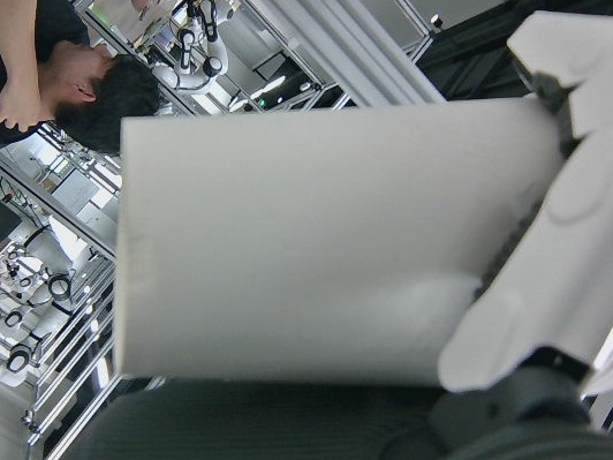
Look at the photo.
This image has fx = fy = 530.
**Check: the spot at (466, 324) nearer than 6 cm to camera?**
No

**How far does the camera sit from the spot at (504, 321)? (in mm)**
79 mm

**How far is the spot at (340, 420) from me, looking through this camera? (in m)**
0.086 m

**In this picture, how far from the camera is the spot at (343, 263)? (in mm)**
102 mm

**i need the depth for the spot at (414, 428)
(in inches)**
3.3 in

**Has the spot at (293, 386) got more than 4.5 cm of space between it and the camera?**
Yes

